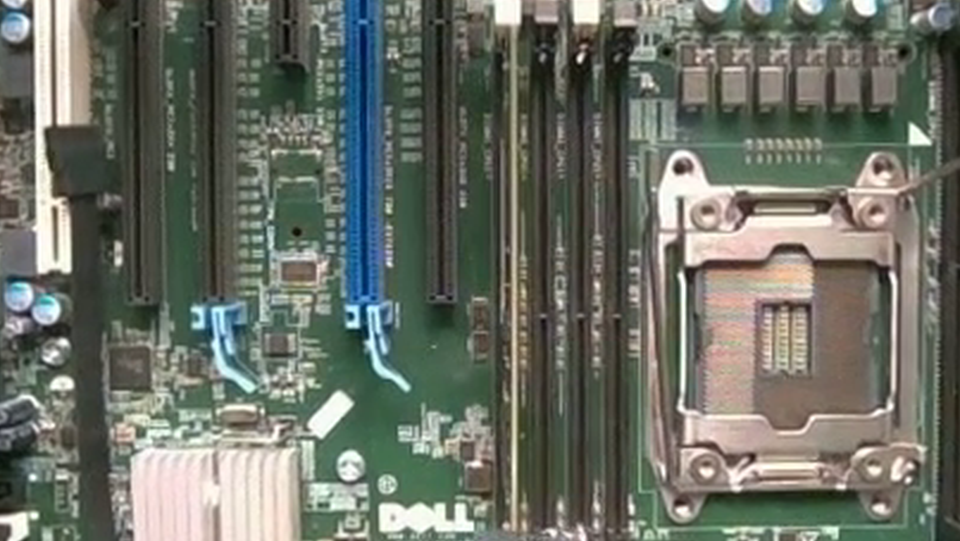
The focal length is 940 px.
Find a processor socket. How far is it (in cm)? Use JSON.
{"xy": [777, 289], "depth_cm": 25.9}
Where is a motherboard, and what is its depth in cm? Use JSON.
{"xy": [518, 144], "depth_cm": 24.7}
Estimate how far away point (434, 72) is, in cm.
25.5
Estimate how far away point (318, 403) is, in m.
0.263
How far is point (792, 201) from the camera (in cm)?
25.9
